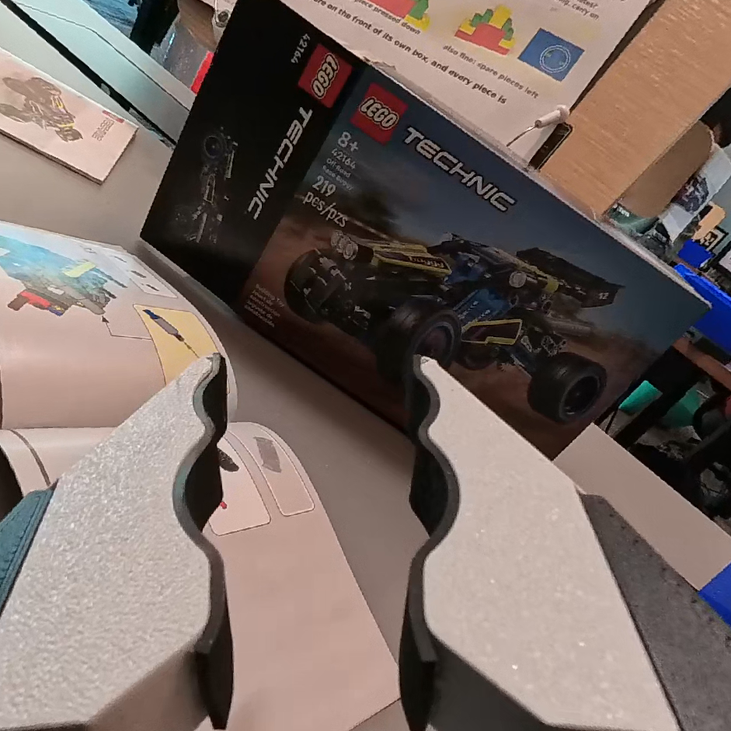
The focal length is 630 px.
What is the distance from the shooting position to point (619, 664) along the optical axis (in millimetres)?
68

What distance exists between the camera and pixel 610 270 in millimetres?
304

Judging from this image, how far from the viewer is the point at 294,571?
0.206 meters

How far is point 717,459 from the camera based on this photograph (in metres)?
1.899

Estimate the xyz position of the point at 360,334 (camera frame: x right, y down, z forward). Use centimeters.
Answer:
(-0.6, -1.5, 33.5)

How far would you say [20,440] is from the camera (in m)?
0.180

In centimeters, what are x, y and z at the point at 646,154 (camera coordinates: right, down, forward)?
(16.0, -12.0, 39.0)

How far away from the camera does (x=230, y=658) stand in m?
0.076

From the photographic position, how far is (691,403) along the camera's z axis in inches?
93.54

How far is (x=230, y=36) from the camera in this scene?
11.98 inches

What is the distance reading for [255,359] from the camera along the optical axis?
0.325 meters

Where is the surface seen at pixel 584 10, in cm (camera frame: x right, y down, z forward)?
(12.8, -21.2, 41.0)

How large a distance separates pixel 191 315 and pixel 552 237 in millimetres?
169
